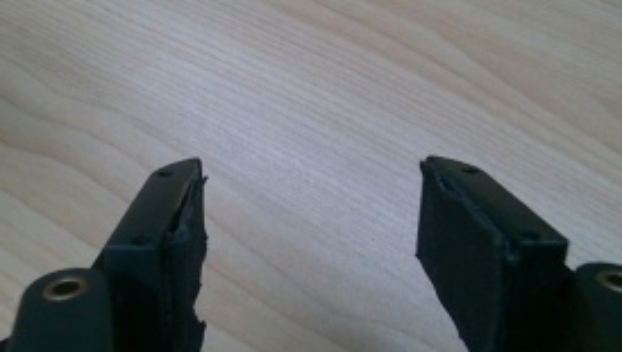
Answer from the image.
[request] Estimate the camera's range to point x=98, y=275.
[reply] Somewhere near 6.7 centimeters.
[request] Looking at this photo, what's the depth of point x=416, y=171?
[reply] Depth: 17.1 centimeters.
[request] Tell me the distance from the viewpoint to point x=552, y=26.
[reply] Its depth is about 20.0 centimeters.
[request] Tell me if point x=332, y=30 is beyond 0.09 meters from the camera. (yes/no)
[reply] Yes
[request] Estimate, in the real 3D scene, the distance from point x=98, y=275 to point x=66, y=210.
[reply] That's roughly 10.8 centimeters.
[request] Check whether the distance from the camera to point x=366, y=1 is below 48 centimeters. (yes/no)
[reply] Yes
